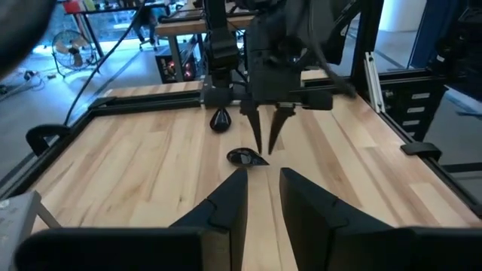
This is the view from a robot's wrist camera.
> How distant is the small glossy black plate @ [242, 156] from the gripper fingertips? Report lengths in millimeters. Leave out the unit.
350
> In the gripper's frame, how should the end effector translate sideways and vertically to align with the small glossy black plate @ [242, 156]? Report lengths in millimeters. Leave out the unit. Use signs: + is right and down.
(-11, 135)
